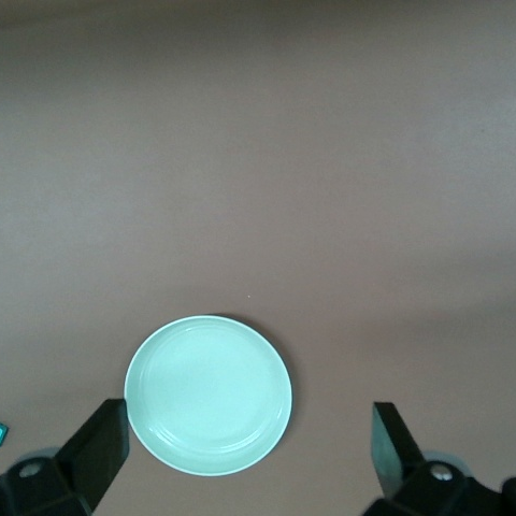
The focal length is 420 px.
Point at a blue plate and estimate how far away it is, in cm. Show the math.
Location: (210, 395)
Edges: (125, 396), (290, 396)
Span in pixels = 290 − 125 = 165 px
Real span ≈ 19.9 cm
Depth = focal length × real span ÷ span in pixels = 420 × 19.9 ÷ 165 = 50.7 cm
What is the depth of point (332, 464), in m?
0.52
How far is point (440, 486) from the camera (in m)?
0.10
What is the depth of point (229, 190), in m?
0.49
